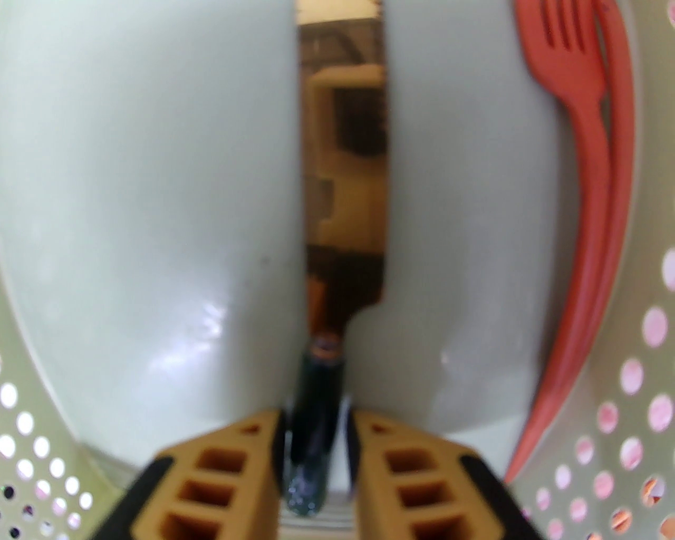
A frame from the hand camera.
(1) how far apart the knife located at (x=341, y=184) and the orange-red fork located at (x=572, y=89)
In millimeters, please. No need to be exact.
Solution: 54 millimeters
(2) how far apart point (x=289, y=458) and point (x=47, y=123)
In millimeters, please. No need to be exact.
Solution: 112 millimeters
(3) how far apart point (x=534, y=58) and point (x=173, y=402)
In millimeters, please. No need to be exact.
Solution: 127 millimeters
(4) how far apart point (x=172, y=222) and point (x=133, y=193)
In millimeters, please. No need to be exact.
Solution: 12 millimeters
